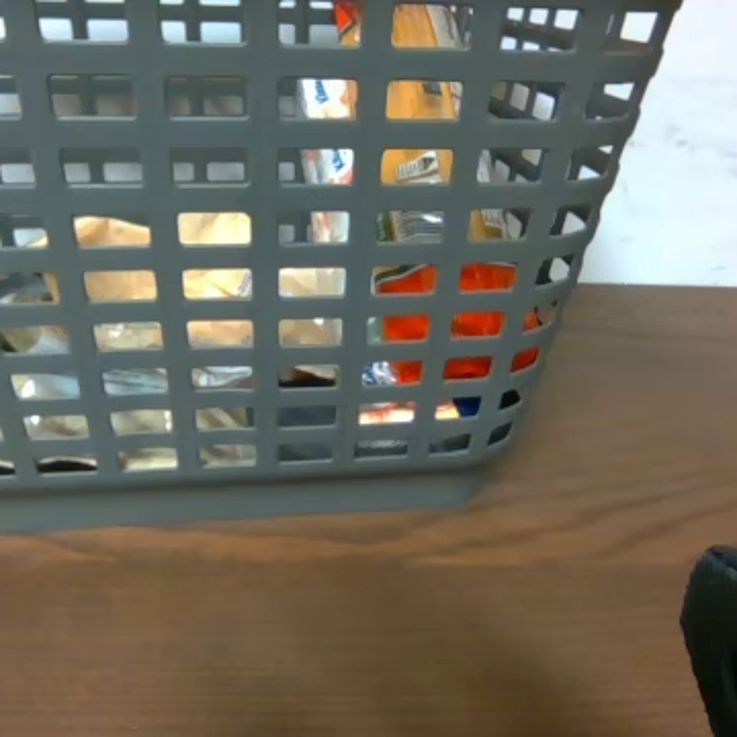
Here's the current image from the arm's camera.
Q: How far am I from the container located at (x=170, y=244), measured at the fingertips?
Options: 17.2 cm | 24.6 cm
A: 17.2 cm
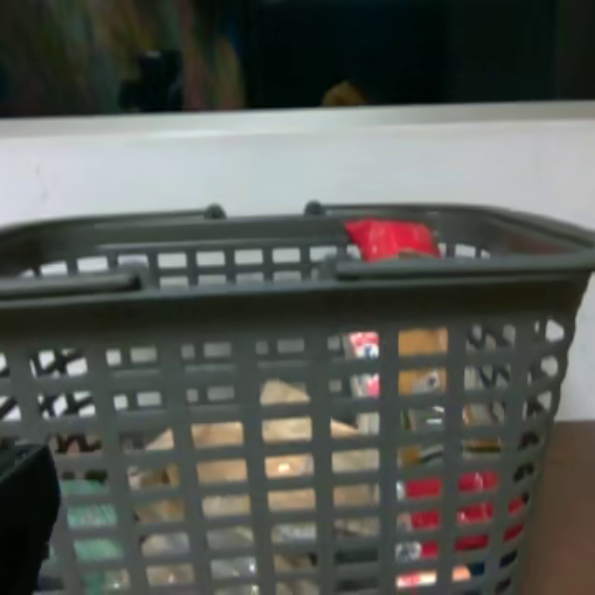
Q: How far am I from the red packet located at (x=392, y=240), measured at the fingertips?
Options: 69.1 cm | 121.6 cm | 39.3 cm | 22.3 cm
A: 39.3 cm
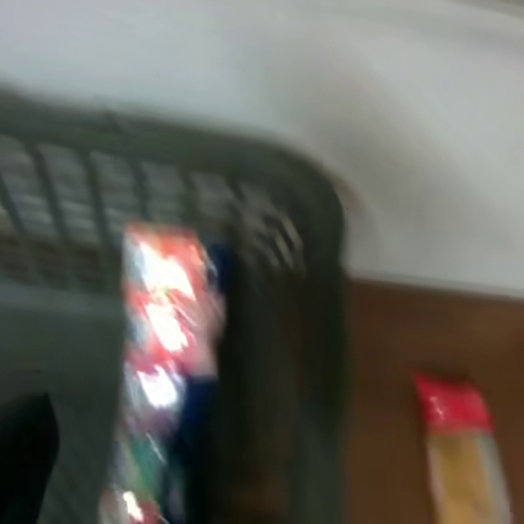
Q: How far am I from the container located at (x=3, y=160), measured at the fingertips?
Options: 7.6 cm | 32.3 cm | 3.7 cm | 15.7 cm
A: 32.3 cm
